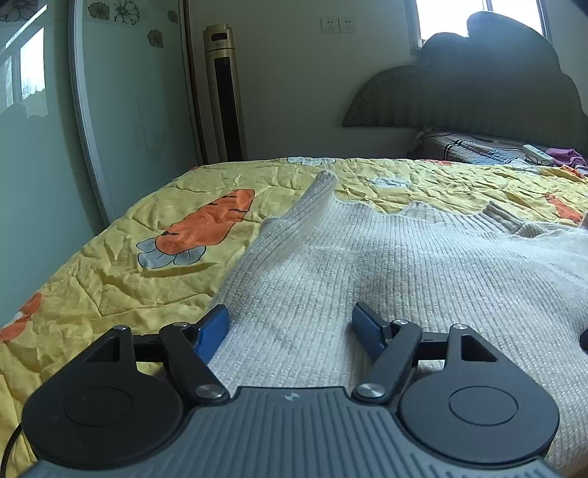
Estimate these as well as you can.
- which nearer point (307,59) vs point (417,289): Point (417,289)
- distance from camera to point (282,83): 1169 mm
- Distance (point (519,319), point (417,289)): 73 mm
- foreground pick, point (310,52) vs point (519,319): Point (519,319)
- point (433,254) distance from lens: 188 mm
